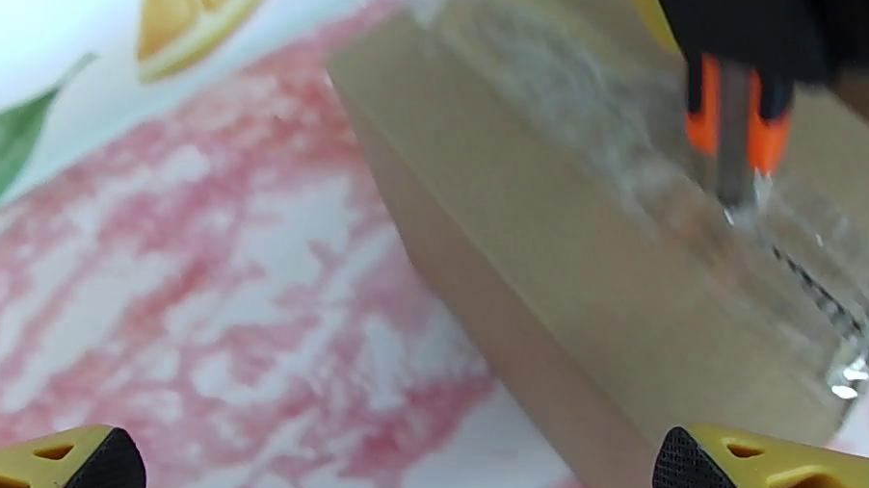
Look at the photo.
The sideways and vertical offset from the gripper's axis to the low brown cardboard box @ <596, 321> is 6.4 centimeters right and 3.8 centimeters down.
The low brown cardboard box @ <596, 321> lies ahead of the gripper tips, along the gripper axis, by 6.6 centimeters.
